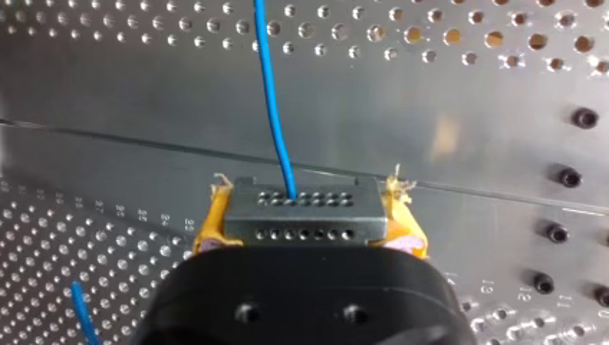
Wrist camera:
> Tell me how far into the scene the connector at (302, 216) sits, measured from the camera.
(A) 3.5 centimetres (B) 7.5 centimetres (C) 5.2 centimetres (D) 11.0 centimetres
D
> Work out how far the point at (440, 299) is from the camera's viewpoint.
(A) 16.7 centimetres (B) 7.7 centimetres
B
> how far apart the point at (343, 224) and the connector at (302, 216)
1.1 centimetres
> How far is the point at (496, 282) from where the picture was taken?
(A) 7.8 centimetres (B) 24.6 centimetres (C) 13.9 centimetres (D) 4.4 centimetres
B
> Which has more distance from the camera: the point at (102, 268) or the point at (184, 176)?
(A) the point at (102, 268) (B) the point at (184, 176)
A
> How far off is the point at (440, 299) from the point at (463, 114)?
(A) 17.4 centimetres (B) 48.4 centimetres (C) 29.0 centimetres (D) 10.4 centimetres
A
